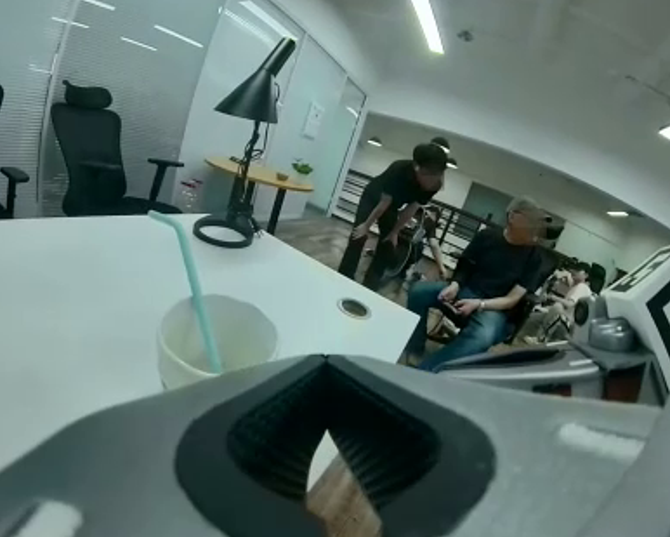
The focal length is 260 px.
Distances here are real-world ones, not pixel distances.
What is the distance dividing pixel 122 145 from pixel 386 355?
6.638ft

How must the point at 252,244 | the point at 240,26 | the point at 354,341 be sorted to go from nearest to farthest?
the point at 354,341 → the point at 252,244 → the point at 240,26

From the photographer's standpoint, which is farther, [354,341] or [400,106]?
[400,106]

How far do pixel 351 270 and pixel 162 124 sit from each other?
182.0cm

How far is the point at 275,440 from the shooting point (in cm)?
8.7

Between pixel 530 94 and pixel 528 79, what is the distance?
26.5 centimetres

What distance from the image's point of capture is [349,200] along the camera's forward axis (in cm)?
418.6

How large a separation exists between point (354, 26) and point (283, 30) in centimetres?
129.1

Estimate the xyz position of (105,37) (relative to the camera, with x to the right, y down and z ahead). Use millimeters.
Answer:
(-1397, -1338, 863)

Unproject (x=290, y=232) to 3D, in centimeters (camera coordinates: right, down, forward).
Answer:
(-49.8, -40.5, 289.8)

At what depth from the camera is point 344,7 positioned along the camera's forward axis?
2.16m

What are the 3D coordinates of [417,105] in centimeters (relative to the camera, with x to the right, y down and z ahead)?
(126.6, -238.3, 334.3)

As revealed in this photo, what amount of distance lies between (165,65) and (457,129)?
359.7 centimetres

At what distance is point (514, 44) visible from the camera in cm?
203.1

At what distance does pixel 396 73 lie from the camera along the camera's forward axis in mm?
3283

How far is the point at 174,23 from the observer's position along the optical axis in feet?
3.71

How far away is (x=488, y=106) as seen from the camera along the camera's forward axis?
299.3 centimetres

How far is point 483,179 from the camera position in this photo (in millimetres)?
4143

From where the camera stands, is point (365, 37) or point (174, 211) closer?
point (174, 211)

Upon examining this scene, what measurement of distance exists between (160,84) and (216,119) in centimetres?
54.9

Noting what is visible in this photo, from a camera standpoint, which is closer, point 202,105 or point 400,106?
point 202,105

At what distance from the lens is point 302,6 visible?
1781mm

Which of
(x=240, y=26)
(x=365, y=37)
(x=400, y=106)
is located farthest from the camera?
(x=400, y=106)
